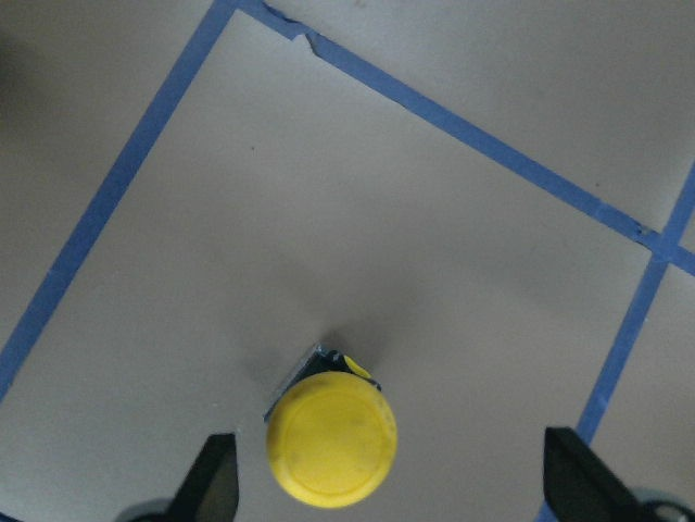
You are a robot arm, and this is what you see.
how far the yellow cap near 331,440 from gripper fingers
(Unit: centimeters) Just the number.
1.8
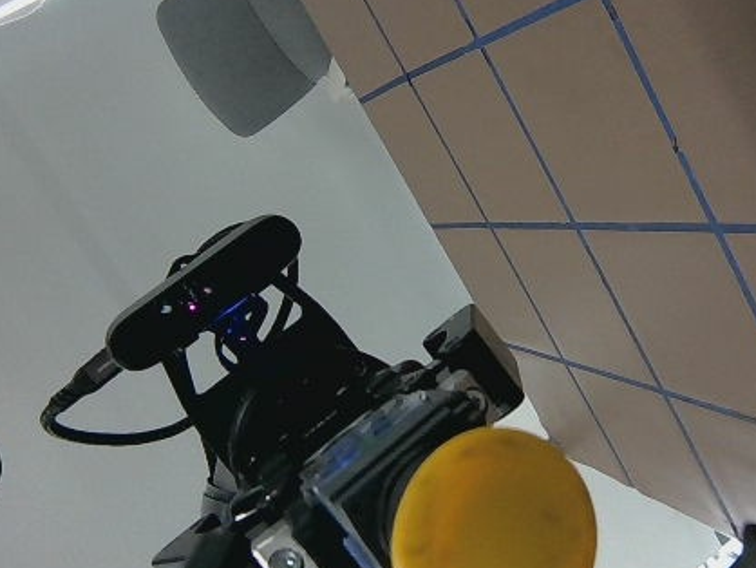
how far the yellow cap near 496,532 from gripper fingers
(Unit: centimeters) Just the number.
0.6
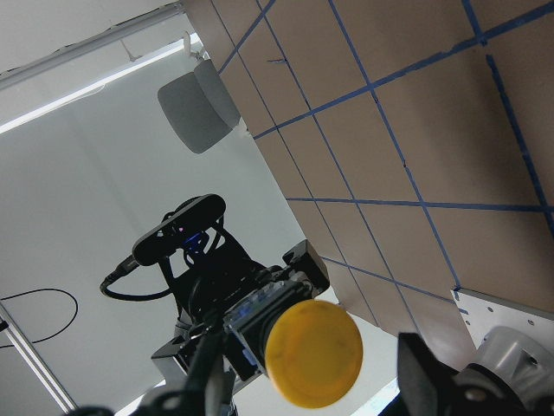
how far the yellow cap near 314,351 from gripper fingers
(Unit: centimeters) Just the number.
0.4
